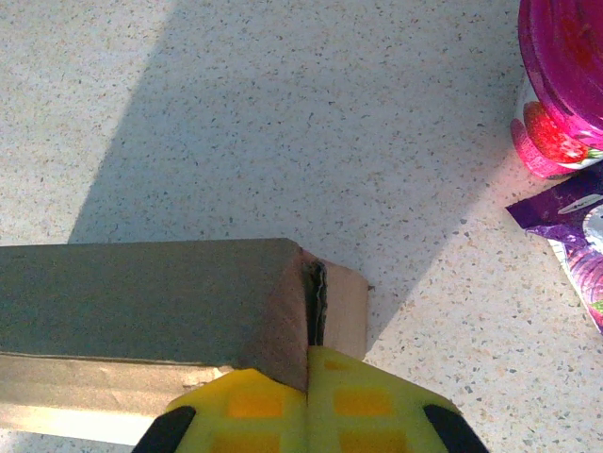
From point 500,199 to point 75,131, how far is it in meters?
0.38

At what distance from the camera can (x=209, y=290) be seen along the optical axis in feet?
0.30

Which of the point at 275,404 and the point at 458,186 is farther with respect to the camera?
the point at 458,186

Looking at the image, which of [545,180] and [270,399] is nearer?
[270,399]

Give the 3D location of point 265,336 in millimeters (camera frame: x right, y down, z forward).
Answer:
(-8, 22, 76)

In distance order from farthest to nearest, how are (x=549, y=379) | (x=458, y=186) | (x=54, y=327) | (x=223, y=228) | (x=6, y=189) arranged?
1. (x=6, y=189)
2. (x=223, y=228)
3. (x=458, y=186)
4. (x=549, y=379)
5. (x=54, y=327)

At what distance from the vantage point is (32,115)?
1.237ft

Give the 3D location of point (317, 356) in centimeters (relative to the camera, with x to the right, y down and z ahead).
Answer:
(0.3, 2.8, 8.3)

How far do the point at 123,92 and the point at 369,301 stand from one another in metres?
0.30

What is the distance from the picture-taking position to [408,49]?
281 millimetres

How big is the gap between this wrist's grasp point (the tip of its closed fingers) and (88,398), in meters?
0.06

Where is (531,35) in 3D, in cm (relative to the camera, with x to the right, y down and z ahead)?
(10.0, -8.5, 16.0)

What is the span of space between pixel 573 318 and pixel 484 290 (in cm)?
5.0

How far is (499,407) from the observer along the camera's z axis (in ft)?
0.72

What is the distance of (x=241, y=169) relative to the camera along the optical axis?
11.72 inches

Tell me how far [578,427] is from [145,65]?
0.43 m

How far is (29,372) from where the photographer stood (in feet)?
0.33

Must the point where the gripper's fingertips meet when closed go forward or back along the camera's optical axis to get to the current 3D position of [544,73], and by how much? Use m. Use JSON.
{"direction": "forward", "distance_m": 0.061}

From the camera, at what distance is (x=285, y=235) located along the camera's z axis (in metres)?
0.28

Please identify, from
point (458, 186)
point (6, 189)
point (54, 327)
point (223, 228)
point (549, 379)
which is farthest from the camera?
point (6, 189)

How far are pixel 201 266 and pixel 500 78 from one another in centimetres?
25.6

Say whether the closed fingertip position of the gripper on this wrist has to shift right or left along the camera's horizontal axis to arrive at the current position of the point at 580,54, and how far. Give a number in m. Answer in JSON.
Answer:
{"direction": "right", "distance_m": 0.111}

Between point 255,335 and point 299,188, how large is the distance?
214 mm

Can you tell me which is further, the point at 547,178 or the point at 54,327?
the point at 547,178

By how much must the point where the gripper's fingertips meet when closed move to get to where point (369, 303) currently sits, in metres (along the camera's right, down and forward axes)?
(0.044, 0.015, 0.157)

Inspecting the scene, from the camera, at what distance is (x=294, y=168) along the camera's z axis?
286 millimetres

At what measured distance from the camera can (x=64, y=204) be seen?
1.118ft
